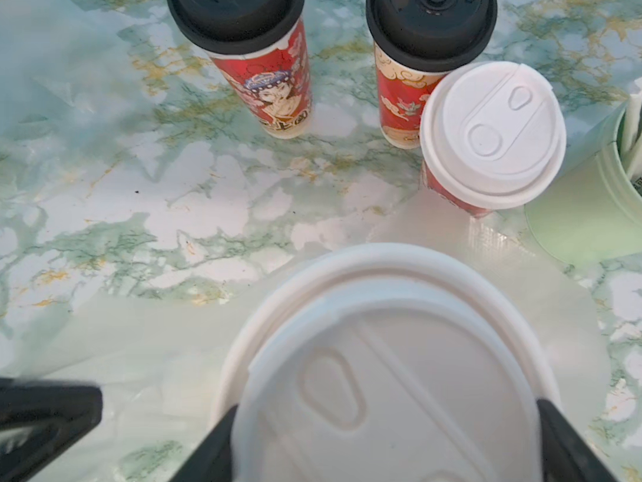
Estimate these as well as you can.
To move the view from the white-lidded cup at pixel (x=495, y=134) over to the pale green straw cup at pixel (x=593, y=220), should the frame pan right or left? right
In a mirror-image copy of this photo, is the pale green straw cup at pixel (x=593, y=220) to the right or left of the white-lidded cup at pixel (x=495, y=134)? left
